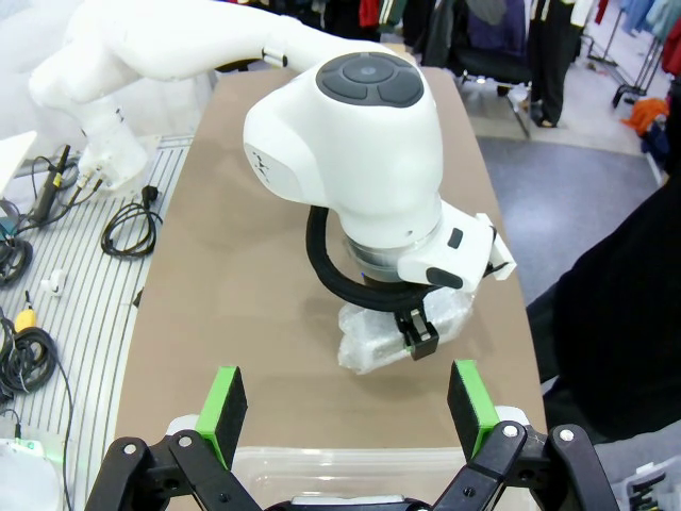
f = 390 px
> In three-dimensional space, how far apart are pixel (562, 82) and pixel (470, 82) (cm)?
69.3 centimeters
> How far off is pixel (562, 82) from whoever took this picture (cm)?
201.6 centimeters
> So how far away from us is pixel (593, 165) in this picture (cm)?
206.3 centimeters
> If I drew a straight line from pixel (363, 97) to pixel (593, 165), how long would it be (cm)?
249.5 centimeters
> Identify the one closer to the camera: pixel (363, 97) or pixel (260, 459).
pixel (363, 97)
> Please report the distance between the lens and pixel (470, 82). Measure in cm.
249.2 centimeters
